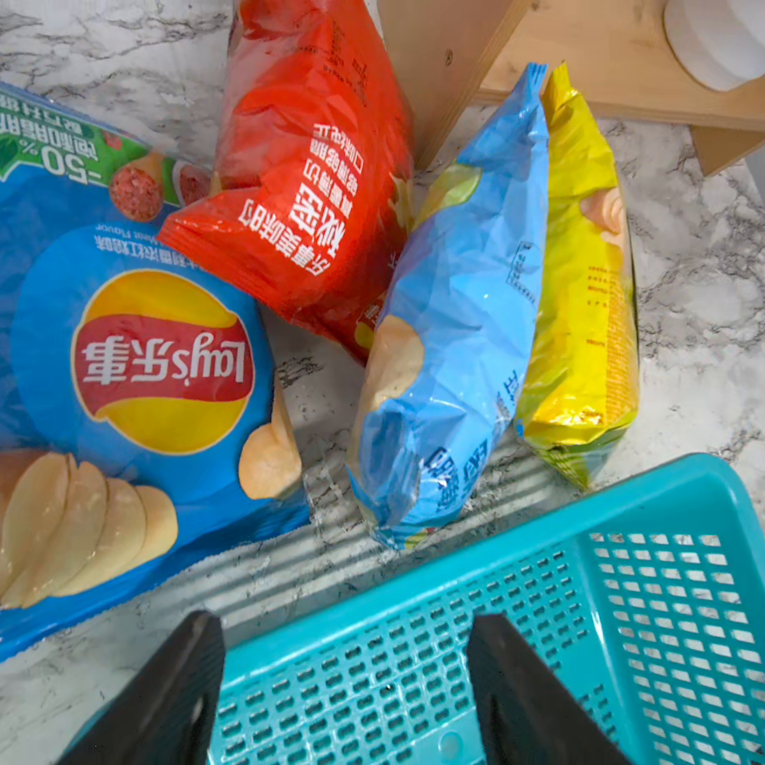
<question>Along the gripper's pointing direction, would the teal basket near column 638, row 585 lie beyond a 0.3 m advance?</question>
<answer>No.</answer>
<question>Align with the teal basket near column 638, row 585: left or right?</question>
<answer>Right.</answer>
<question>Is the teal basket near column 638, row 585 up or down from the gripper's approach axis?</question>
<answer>Down.</answer>
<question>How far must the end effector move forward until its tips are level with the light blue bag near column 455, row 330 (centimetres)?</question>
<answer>About 9.9 cm.</answer>
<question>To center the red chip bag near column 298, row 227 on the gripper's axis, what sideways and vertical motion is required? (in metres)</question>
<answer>0.020 m to the left, 0.062 m up.</answer>
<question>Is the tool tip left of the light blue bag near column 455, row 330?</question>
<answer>Yes.</answer>
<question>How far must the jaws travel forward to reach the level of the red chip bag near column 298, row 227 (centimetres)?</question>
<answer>About 13.9 cm.</answer>
